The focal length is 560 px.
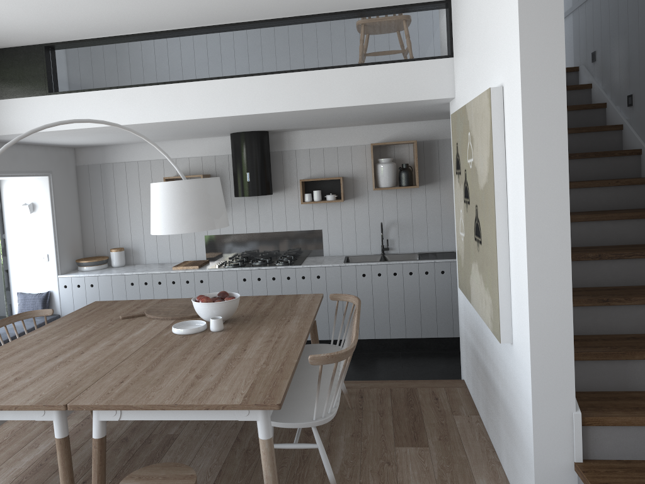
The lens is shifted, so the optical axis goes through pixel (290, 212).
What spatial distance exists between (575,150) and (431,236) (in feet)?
6.88

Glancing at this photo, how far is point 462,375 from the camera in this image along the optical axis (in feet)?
14.5

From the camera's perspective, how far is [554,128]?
7.49 feet

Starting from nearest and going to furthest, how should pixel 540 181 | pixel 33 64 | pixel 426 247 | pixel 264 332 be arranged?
1. pixel 540 181
2. pixel 264 332
3. pixel 33 64
4. pixel 426 247

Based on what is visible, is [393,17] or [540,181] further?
[393,17]

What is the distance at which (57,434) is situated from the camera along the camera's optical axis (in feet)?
8.14

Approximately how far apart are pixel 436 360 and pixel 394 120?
236 centimetres

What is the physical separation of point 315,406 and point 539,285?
119cm

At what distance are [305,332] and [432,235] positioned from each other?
10.2ft

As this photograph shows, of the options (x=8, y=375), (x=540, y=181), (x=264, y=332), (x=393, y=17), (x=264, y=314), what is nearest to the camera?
(x=540, y=181)

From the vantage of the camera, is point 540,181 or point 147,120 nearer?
point 540,181

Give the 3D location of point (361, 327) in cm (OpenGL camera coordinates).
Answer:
(72, -116, -559)

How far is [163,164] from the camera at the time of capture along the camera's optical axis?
250 inches

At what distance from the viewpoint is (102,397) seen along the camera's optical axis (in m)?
2.44

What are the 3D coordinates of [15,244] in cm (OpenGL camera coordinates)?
(-300, -35, -608)

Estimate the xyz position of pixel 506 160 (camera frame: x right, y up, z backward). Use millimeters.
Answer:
(1009, 241, -2597)

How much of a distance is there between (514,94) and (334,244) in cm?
387

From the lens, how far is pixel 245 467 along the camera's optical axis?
3.23m

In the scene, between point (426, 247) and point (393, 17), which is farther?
point (426, 247)

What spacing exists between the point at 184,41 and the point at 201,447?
295 centimetres

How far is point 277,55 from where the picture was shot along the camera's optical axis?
4.26 meters

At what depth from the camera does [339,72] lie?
4.13 meters

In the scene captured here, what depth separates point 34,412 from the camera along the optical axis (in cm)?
250
